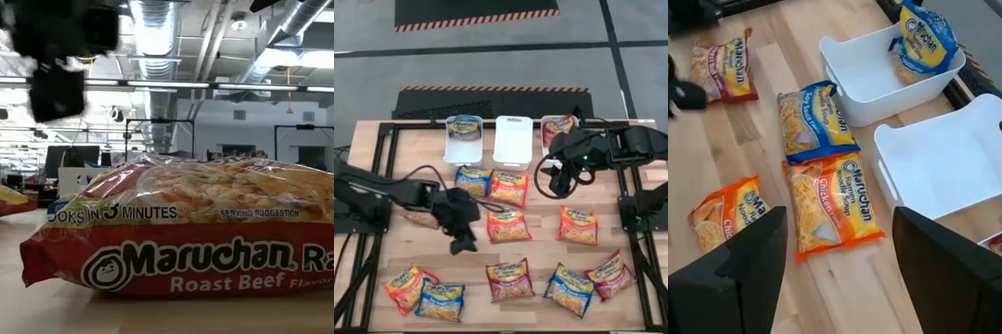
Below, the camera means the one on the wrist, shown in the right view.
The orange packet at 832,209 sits 295 mm from the gripper's fingertips.
